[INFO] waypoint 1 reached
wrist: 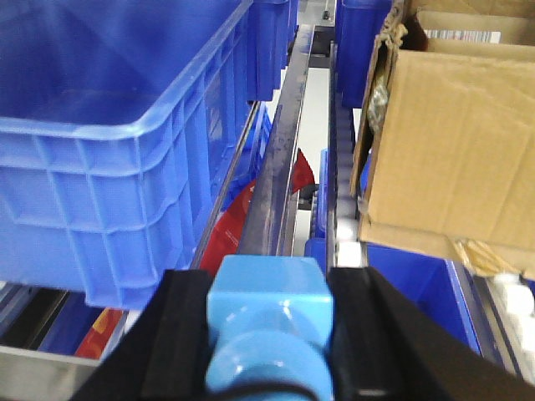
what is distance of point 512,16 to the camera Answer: roughly 51.2 cm
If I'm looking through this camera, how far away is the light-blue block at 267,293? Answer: roughly 9.4 cm
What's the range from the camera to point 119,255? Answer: roughly 30.1 cm
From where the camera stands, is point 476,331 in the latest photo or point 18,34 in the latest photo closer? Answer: point 476,331 in the latest photo
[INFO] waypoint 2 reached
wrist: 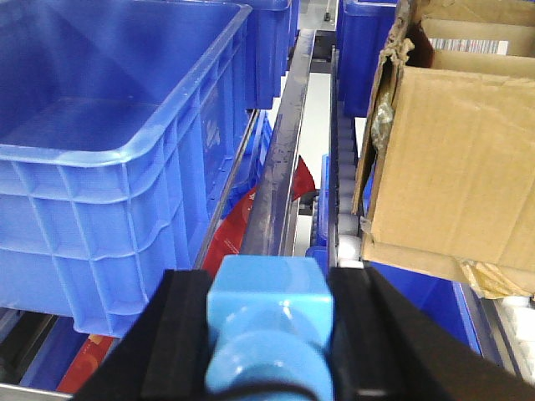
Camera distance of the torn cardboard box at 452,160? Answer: roughly 29.6 cm
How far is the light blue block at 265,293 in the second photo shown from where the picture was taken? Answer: roughly 9.4 cm
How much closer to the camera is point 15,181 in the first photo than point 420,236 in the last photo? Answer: 6.8 cm
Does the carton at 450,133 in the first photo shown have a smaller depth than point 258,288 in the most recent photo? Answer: no
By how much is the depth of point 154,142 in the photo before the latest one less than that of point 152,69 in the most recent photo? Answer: 36.8 cm
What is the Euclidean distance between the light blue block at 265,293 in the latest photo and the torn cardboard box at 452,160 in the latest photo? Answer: roughly 24.4 cm
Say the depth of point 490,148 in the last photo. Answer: roughly 28.6 cm
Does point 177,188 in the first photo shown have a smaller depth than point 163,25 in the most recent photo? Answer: yes
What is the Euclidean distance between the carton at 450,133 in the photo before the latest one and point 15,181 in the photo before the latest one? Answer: roughly 29.8 cm
